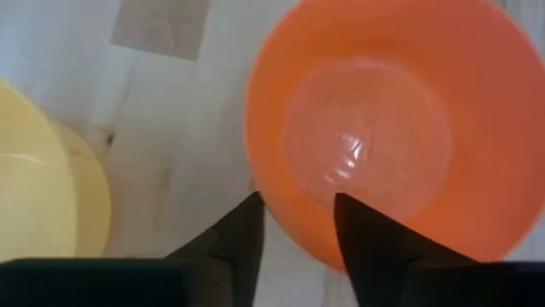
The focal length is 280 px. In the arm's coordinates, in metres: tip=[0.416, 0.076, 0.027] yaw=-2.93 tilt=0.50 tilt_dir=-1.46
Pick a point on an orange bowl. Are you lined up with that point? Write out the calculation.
Orange bowl: pixel (396, 106)
Where the gripper would land: (298, 202)
Offset right in the image ≈ 0.051 m
Offset up in the image ≈ 0.045 m
Image right, in the arm's axes = (cos(yaw), sin(yaw)) = (cos(-2.93), sin(-2.93)) = (-0.978, -0.210)
Image up, in the arm's axes = (-sin(yaw), cos(yaw)) = (0.210, -0.978)
Move = offset right × image right + offset up × image up = 0.051 × (-0.978, -0.210) + 0.045 × (0.210, -0.978) = (-0.040, -0.055) m
New position = tip + move = (0.416, 0.076) + (-0.040, -0.055) = (0.376, 0.021) m
Distance to move = √((-0.040)² + (-0.055)²) = 0.068 m
Lined up (within 0.02 m)? 0.068 ≥ 0.02, so no
